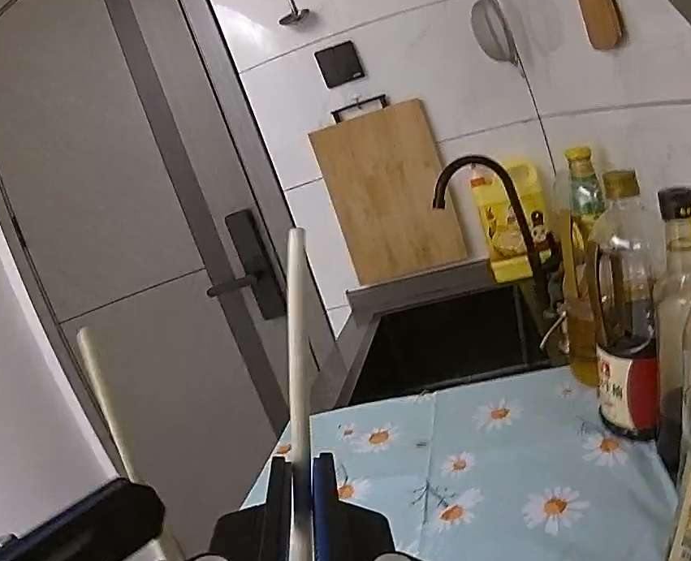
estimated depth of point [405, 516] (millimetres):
440
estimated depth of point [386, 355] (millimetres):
979
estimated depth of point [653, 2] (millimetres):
305
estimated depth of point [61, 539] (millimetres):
97
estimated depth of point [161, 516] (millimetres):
120
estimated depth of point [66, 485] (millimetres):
1344
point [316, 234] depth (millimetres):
1152
